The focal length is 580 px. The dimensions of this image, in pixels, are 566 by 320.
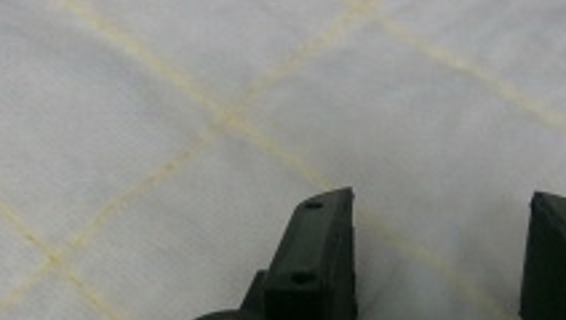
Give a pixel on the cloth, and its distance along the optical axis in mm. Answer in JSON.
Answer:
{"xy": [86, 68], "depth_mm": 145}

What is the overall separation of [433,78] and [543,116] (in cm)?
2.7

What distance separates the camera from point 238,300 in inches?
4.33

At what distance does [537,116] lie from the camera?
5.10 inches

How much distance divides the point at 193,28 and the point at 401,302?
0.278 feet

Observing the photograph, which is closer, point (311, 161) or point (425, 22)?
point (311, 161)

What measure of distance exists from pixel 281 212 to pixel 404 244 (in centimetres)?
2.6

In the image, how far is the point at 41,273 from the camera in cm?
11.6

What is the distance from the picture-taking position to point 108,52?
147 millimetres

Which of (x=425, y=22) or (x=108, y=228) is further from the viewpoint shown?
(x=425, y=22)

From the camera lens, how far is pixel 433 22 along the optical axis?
0.148 m

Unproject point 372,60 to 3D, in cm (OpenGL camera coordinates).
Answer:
(2.2, 2.4, -14.1)

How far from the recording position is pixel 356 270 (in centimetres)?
11.1

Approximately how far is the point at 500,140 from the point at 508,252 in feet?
0.092

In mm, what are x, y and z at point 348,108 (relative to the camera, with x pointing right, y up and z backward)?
(15, 12, -134)

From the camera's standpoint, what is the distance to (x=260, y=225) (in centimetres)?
11.9

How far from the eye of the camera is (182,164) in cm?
12.8
